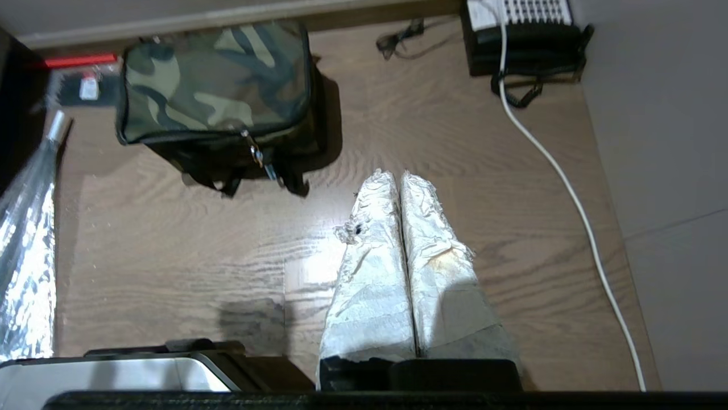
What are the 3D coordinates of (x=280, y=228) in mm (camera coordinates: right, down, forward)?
(-159, 41, 688)

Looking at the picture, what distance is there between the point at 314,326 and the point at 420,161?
357 mm

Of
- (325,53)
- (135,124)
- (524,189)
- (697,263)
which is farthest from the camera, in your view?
(325,53)

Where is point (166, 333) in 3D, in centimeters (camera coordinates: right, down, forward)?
(-35.7, 22.8, 65.3)

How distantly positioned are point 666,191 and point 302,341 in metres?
0.609

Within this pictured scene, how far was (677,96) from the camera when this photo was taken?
1.604ft

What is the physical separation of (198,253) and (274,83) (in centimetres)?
34.7

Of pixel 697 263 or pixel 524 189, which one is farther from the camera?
pixel 524 189

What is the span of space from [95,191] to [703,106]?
1.027m

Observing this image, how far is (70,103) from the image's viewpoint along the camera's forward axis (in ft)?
2.628

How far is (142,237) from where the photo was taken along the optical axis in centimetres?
70.9

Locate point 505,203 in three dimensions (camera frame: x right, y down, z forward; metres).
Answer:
(0.256, -0.005, 0.665)

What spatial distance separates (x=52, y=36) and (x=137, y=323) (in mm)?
635

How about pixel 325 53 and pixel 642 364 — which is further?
pixel 325 53

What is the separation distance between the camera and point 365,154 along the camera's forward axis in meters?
0.716

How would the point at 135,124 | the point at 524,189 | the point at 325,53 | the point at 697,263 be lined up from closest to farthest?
1. the point at 697,263
2. the point at 135,124
3. the point at 524,189
4. the point at 325,53

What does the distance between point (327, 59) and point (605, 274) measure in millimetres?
670

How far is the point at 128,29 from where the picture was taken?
76.3cm

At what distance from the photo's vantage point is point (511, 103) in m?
0.714

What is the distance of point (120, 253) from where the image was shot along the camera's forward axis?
705 millimetres

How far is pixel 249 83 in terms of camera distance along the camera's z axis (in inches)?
22.98

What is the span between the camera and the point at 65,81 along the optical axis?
0.814 meters

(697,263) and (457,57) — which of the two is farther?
(457,57)
